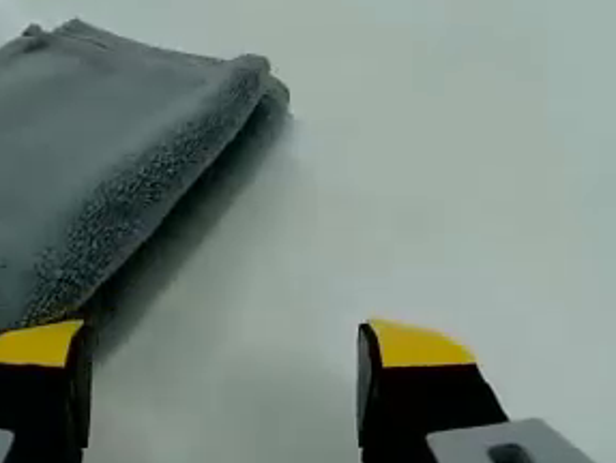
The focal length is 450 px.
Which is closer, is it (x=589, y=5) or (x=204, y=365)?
(x=204, y=365)

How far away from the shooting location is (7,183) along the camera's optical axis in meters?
0.15

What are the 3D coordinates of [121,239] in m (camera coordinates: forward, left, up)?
(0.149, 0.064, -0.004)

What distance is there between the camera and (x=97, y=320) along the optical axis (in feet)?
0.56

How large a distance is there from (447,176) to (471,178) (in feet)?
0.04

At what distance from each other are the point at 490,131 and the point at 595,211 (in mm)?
67

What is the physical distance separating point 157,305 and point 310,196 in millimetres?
79

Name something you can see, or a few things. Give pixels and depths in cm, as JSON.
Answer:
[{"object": "towel", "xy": [69, 161], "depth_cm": 15.8}, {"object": "table", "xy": [531, 97], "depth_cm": 21.6}]

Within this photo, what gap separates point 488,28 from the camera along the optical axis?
0.820 ft

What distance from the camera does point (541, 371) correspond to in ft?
0.48

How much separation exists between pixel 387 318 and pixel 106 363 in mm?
107

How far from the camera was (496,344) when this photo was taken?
155mm

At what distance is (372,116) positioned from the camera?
219mm

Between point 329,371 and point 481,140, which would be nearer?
point 329,371

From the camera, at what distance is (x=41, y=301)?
0.412ft

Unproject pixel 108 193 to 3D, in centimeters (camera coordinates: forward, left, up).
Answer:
(14.7, 6.9, 1.2)

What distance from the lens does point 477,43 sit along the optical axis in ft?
0.80

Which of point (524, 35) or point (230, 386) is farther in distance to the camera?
point (524, 35)
